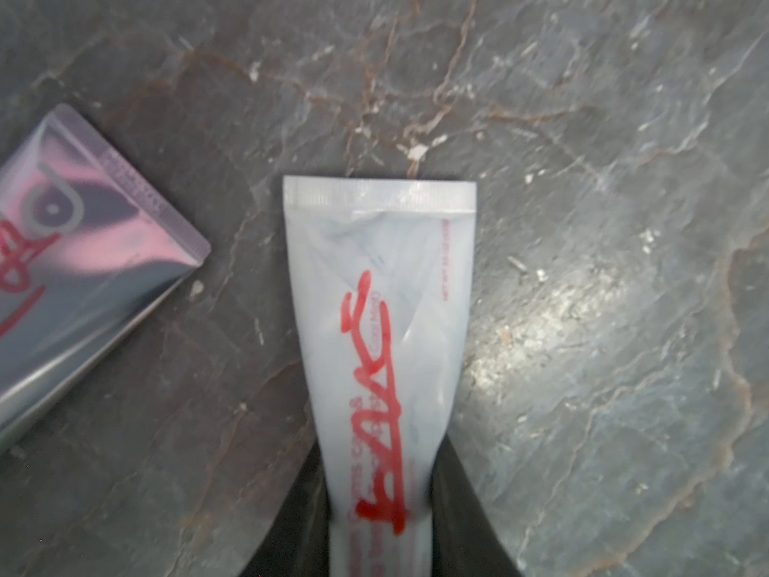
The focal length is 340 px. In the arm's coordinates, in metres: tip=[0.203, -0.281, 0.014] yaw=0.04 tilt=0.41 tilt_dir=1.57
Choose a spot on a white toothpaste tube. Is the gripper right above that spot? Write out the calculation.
White toothpaste tube: pixel (377, 284)
Spot straight below the gripper: (377, 457)
Offset right in the image ~ 0.000 m
Offset up in the image ~ 0.046 m
Image right, in the arm's axes = (cos(yaw), sin(yaw)) = (cos(0.04), sin(0.04)) = (0.999, 0.040)
Image up, in the arm's axes = (-sin(yaw), cos(yaw)) = (-0.040, 0.999)
Move = offset right * image right + offset up * image up = 0.000 * (0.999, 0.040) + 0.046 * (-0.040, 0.999) = (-0.002, 0.046) m
Target = tip + move = (0.203, -0.281) + (-0.002, 0.046) = (0.201, -0.235) m
Length of the move = sqrt((-0.002)**2 + 0.046**2) = 0.046 m
Lined up (within 0.02 m)? 0.046 >= 0.02, so no
